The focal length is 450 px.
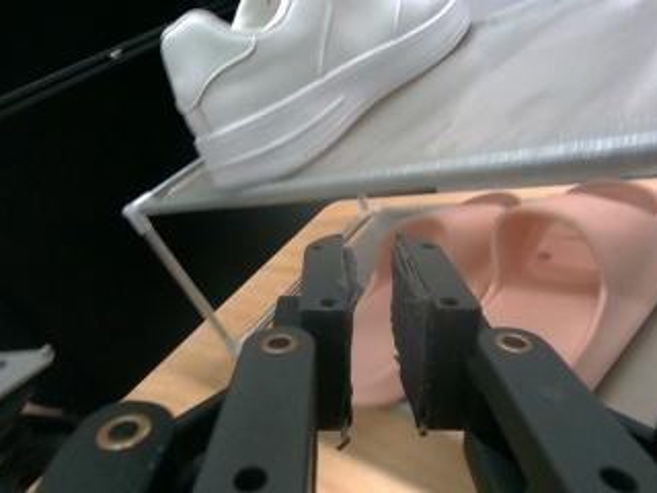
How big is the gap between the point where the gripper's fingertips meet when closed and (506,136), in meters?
0.095

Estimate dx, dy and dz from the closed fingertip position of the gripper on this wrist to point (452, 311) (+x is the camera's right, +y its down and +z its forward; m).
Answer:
(0.012, 0.005, -0.035)

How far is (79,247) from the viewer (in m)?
1.152

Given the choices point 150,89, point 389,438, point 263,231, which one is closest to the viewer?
point 389,438

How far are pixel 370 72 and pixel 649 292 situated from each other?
228 mm

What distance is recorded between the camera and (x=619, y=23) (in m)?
0.223

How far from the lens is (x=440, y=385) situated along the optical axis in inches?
3.20

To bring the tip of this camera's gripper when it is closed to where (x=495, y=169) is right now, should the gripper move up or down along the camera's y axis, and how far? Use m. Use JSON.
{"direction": "up", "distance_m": 0.032}

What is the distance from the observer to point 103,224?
3.875ft

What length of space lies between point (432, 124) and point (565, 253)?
18.9cm

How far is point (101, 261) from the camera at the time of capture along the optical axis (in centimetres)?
119.0

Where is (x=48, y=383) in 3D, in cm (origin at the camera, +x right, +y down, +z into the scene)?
(-71.8, 35.0, 114.1)

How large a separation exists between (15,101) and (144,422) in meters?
1.217

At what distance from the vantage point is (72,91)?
107.8 cm

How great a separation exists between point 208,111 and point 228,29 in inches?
1.73

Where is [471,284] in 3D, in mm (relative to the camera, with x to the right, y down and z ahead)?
(109, 29, 339)

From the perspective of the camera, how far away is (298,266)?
22.87 inches

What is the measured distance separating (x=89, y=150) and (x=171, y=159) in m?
0.215

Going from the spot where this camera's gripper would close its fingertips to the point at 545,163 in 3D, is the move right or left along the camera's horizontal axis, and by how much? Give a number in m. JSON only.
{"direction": "right", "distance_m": 0.057}

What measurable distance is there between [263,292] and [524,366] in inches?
20.11

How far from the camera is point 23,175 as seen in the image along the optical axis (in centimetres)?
104.7

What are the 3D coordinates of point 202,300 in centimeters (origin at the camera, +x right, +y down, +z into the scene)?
(-12.7, 5.5, 44.9)

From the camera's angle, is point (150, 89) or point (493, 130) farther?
point (150, 89)

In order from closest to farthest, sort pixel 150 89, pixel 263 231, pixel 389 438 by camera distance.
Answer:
pixel 389 438, pixel 150 89, pixel 263 231

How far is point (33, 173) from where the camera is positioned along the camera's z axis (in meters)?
1.061

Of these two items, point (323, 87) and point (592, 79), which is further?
point (323, 87)

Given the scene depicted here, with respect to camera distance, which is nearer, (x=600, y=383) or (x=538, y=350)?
(x=538, y=350)
